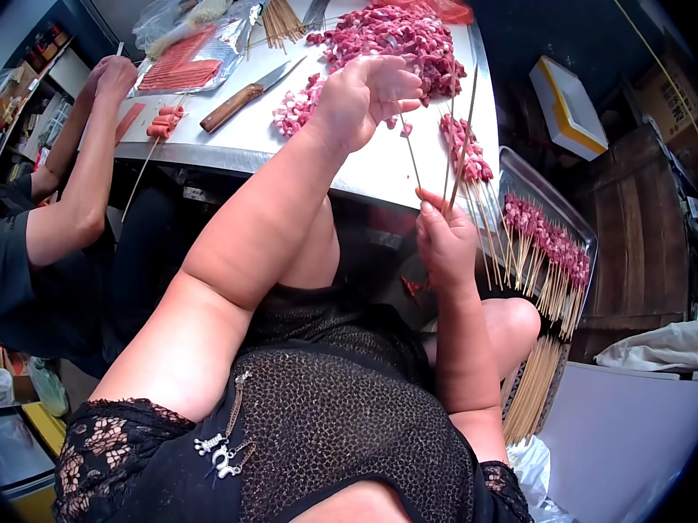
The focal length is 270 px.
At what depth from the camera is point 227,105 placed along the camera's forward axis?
35.1cm

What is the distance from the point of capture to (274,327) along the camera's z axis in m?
0.339

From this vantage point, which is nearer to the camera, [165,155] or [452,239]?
[452,239]

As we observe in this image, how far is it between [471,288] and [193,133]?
488 mm

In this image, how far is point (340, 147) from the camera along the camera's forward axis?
0.809ft

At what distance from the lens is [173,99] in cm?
37.3

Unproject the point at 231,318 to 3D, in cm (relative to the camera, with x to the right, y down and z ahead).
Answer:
(-11.2, 5.6, 23.7)

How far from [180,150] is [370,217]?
1.789 ft

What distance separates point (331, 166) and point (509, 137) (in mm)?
904

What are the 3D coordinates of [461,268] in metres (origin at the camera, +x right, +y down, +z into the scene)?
(0.131, 0.008, 0.293)

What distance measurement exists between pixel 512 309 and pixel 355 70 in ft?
1.333

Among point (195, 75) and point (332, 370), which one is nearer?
point (332, 370)

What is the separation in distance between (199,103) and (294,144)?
322 mm

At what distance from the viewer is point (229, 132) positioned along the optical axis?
1.203 feet

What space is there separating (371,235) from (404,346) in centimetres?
34.2

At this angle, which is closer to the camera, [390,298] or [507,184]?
[507,184]

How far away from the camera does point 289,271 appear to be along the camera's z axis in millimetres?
302

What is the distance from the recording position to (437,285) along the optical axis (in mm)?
313

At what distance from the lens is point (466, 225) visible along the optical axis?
0.296 metres

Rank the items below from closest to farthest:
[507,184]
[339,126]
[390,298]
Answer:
[339,126], [507,184], [390,298]

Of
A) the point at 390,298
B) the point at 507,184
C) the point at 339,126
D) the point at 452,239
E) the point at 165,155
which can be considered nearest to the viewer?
the point at 339,126

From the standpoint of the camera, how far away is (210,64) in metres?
0.380

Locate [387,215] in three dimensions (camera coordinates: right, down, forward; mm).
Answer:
(115, -137, 792)
